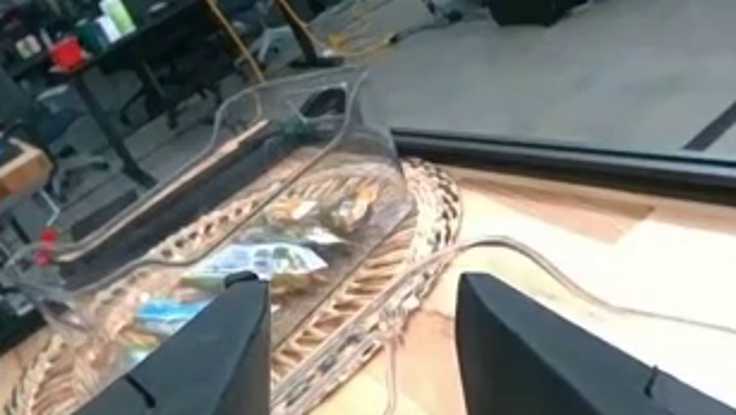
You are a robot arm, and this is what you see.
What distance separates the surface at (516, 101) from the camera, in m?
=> 3.118 meters
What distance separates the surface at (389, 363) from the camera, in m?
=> 0.428 meters
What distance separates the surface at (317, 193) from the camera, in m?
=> 0.695 meters
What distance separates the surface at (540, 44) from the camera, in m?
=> 3.608 meters
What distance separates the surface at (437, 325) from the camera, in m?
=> 0.440 meters
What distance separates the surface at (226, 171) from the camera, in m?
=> 0.806 meters
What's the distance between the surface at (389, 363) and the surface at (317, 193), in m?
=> 0.289 meters
